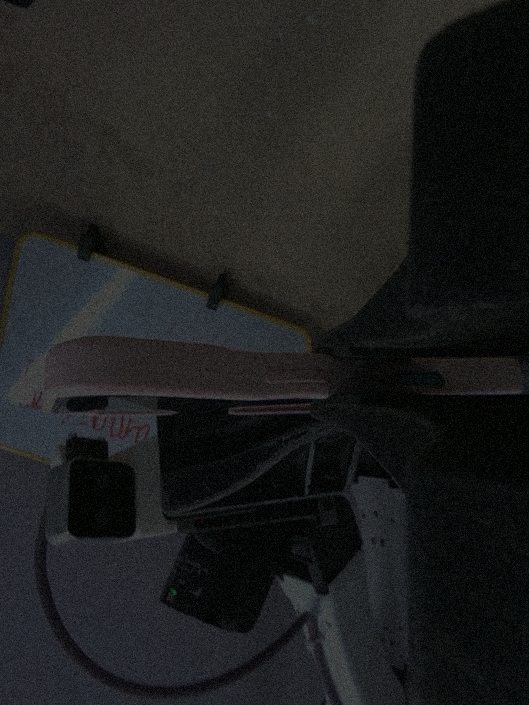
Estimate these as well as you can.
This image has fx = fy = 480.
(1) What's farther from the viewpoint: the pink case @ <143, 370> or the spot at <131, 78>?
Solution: spot at <131, 78>
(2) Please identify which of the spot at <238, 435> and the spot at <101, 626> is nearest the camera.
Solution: spot at <238, 435>
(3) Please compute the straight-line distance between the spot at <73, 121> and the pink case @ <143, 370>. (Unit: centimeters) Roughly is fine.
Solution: 39
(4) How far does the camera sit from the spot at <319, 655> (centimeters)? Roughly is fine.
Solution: 41
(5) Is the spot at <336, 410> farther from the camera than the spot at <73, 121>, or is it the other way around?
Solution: spot at <73, 121>
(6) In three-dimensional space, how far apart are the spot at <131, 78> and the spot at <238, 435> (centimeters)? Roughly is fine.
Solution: 27
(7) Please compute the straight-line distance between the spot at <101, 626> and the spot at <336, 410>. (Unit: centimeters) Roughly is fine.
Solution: 64
